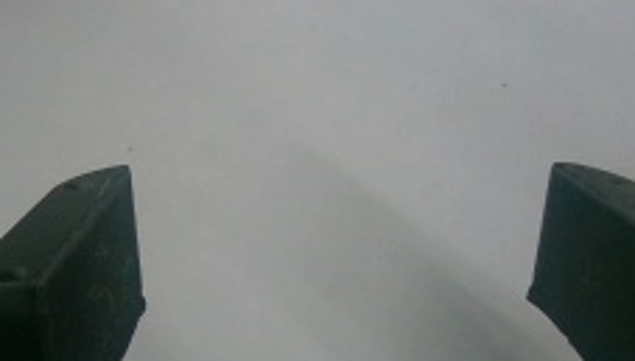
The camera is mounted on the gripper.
[request] In terms of depth, which comes first from the camera: the surface at 468,76 or the surface at 132,228? Use a full sentence.
[reply] Of the surface at 468,76 and the surface at 132,228, the shallower in depth is the surface at 132,228.
[request] So how far away from us is the surface at 370,214 in this picture? Roughly is fine. Use a full sentence.
[reply] The surface at 370,214 sits 154 mm from the camera.
[request] Which is the closer of the two, the surface at 261,244 or the surface at 510,281? Use a full sentence.
[reply] Comparing how far the surface at 261,244 and the surface at 510,281 are from the camera, the nearer is the surface at 510,281.
[request] How much distance separates the camera from the surface at 303,46? Roughly is fine. Use a full sentence.
[reply] The z-distance from the camera to the surface at 303,46 is 189 mm.
